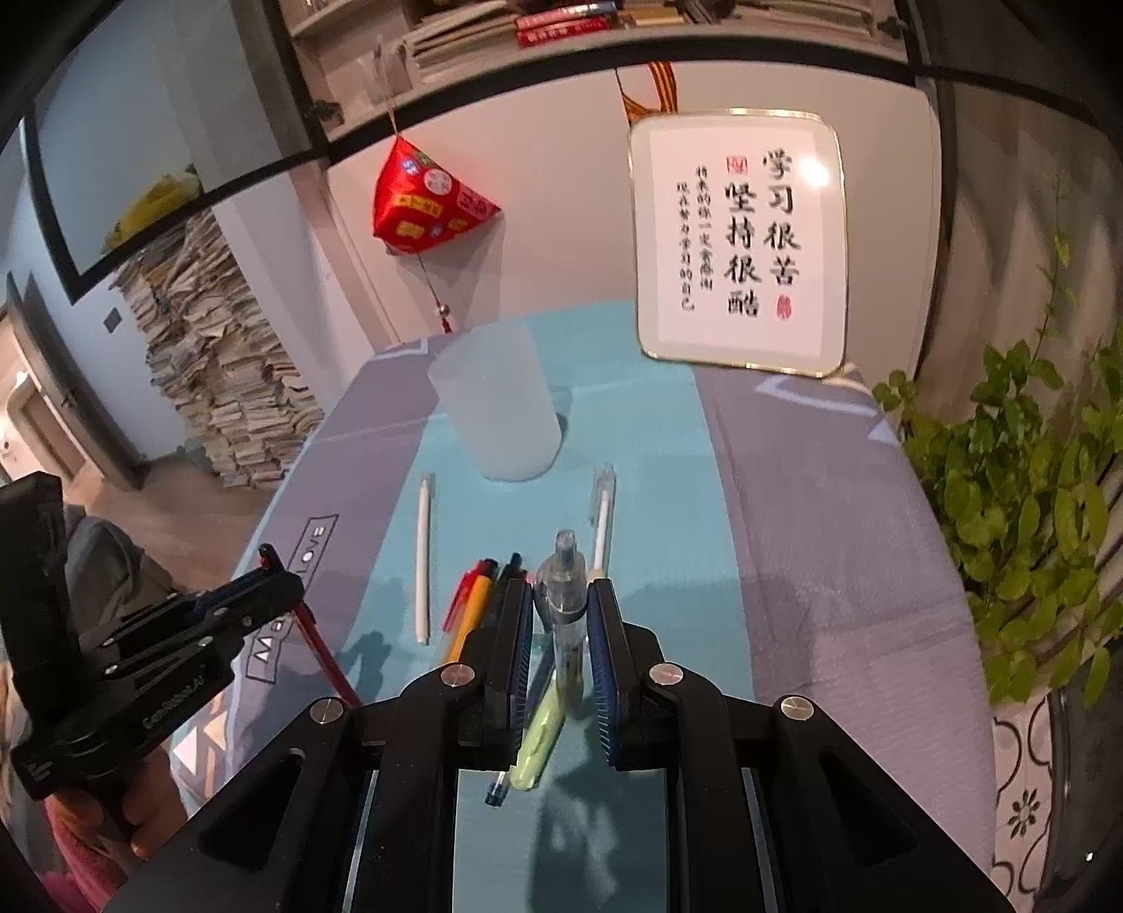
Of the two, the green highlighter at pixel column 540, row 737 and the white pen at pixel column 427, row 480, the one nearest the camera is the green highlighter.
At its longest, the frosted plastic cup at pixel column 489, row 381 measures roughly 11.5 centimetres.
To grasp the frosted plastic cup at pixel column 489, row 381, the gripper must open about 6.9 centimetres.
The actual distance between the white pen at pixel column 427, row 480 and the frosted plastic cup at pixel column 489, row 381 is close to 12.2 centimetres.
